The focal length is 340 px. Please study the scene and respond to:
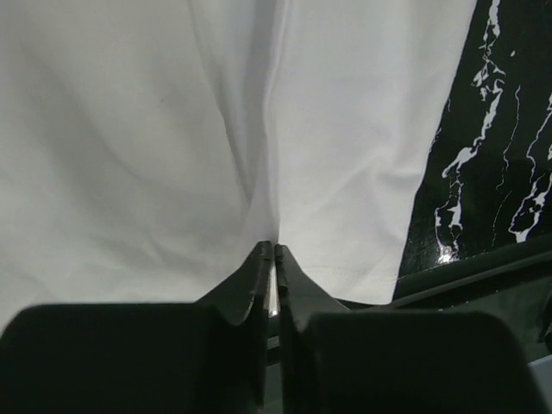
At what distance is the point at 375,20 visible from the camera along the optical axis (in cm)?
13.6

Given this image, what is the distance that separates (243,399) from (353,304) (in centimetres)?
15.2

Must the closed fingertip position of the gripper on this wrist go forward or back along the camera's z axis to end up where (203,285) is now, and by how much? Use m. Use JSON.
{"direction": "forward", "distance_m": 0.029}

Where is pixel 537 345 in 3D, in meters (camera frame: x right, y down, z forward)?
(0.244, 0.127, 0.312)

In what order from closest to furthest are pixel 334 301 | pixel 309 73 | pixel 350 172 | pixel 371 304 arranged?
pixel 334 301 < pixel 309 73 < pixel 350 172 < pixel 371 304

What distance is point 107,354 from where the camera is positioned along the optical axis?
0.032 m

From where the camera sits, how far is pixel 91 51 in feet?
0.378

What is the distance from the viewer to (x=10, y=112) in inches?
4.63

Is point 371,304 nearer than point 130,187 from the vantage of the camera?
No

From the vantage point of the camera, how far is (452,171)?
0.185 metres

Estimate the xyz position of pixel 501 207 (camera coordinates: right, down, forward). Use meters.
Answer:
(0.142, -0.002, 0.210)

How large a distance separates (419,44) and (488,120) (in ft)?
0.205

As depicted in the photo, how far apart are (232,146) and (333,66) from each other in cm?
5.4

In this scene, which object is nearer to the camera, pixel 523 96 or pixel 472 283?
pixel 523 96

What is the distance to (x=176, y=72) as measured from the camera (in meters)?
0.126

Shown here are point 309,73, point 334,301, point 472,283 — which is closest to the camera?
point 334,301

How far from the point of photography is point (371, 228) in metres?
0.188

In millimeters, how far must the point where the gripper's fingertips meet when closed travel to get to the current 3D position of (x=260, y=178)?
35

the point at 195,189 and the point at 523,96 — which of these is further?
the point at 523,96

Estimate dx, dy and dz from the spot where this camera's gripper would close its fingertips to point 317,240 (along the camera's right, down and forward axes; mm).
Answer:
(24, -3, 32)

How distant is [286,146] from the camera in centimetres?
15.3

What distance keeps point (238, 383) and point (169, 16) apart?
0.386 ft

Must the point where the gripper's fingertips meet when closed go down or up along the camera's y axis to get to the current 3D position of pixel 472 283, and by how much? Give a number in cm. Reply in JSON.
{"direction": "down", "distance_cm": 3.4}

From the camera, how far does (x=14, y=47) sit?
0.109 m

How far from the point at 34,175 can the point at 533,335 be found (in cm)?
38.8

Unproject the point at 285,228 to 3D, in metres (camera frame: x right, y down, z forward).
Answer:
(0.004, 0.010, 0.172)

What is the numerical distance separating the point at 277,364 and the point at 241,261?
0.300 feet
